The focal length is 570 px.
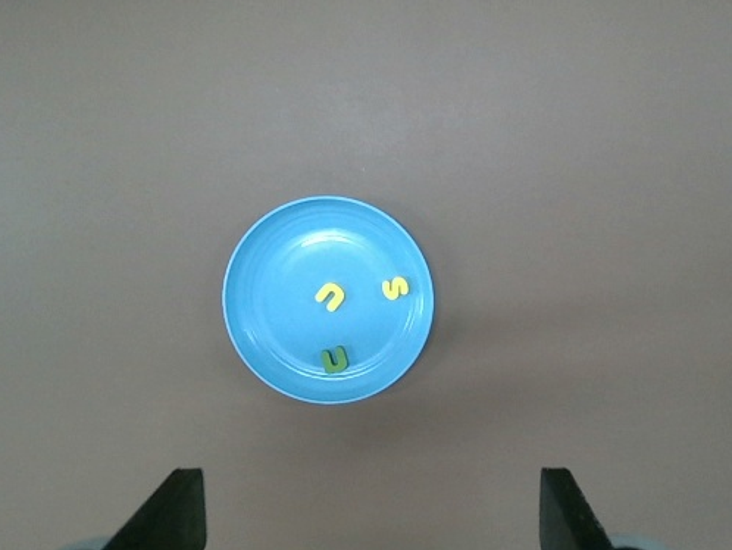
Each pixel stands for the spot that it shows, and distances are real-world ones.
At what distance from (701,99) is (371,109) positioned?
0.32 meters

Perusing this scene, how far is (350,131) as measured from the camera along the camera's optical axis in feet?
1.78

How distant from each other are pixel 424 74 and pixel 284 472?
416 mm

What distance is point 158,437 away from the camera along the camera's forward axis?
1.932 feet

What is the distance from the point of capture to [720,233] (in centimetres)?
53.1

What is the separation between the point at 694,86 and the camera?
51.7 cm

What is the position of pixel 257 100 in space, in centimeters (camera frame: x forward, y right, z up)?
(54.5, -10.1, 16.5)

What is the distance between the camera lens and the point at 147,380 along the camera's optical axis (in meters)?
0.58

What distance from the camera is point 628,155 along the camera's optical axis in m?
0.53

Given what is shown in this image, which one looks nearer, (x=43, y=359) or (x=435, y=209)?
(x=435, y=209)

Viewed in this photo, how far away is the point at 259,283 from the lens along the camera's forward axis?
0.56 m

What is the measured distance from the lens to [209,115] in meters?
0.55

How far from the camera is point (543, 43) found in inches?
20.55

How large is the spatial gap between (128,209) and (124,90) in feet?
0.37

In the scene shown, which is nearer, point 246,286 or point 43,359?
point 246,286

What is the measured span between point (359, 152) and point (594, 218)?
9.31 inches

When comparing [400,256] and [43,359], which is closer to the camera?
[400,256]

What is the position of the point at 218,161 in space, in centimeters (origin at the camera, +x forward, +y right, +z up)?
(55.4, -14.0, 10.9)

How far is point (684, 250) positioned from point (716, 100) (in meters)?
0.15

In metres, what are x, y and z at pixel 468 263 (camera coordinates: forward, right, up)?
(0.550, 0.100, 0.011)

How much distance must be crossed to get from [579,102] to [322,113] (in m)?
0.25
